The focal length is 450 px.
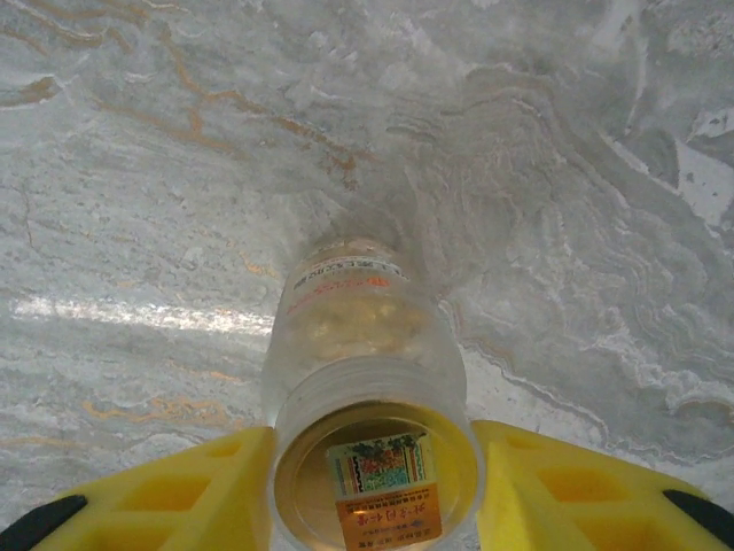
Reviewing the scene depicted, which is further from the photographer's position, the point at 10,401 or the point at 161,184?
the point at 10,401

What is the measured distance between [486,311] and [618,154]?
0.074 meters

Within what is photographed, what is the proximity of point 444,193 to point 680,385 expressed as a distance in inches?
5.49

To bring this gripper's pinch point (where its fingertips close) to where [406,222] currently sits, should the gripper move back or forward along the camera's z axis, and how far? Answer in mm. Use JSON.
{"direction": "forward", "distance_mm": 68}

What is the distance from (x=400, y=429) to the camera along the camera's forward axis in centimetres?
7.9

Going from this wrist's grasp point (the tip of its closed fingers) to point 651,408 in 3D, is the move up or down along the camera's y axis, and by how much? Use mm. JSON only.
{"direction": "down", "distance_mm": 23}

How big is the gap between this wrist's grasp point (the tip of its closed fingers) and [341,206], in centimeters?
8.9

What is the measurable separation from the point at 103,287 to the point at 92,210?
28mm

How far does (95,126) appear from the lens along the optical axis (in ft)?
0.469

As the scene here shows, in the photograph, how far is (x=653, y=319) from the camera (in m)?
0.183

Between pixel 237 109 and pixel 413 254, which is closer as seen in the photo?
pixel 237 109

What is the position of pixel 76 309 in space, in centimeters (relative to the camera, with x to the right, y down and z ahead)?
(-10.6, 1.2, 16.1)

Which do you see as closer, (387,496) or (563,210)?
(387,496)

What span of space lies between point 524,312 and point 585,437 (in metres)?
0.072

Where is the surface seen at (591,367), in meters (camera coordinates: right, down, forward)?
(0.094, 0.039, 0.188)

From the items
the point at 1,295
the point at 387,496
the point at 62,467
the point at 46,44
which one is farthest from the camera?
the point at 62,467

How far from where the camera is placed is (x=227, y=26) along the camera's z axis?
0.450 feet

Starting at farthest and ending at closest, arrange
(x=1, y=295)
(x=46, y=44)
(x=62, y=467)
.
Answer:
1. (x=62, y=467)
2. (x=1, y=295)
3. (x=46, y=44)

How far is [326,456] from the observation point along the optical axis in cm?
7.9

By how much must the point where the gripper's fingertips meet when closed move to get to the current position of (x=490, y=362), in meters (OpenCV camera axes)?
(0.049, 0.000, 0.090)

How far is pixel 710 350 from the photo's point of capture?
7.51 inches

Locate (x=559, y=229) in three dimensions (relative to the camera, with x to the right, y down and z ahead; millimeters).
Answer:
(71, -18, 167)

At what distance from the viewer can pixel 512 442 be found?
81 mm

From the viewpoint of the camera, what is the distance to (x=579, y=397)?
19.3 cm

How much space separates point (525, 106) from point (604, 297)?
8.2 centimetres

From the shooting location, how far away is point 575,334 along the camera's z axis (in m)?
0.182

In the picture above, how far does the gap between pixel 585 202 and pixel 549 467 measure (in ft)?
0.400
